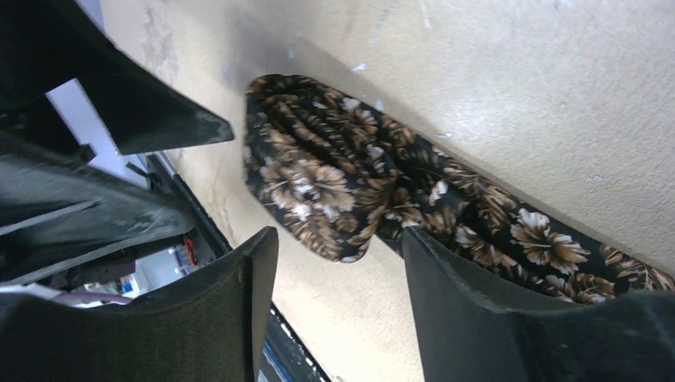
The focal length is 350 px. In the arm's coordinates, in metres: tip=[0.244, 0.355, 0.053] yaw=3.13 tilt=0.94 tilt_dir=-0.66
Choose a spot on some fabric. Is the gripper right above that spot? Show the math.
Fabric: at (350, 179)
Where the gripper would land: (343, 230)
Gap right in the image: about 0.006 m
Gap up in the image: about 0.025 m
Image right, in the arm's axes = (cos(yaw), sin(yaw)) = (cos(3.13), sin(3.13)) = (-1.000, 0.012)
Image up, in the arm's axes = (-sin(yaw), cos(yaw)) = (-0.012, -1.000)
Move = gap right * image right + gap up * image up = 0.006 * (-1.000, 0.012) + 0.025 * (-0.012, -1.000) = (-0.006, -0.025) m
New position = tip + move = (0.244, 0.355) + (-0.006, -0.025) = (0.238, 0.330) m
Length of the move = sqrt((-0.006)^2 + (-0.025)^2) = 0.026 m
Lined up (within 0.02 m)? 0.026 >= 0.02, so no
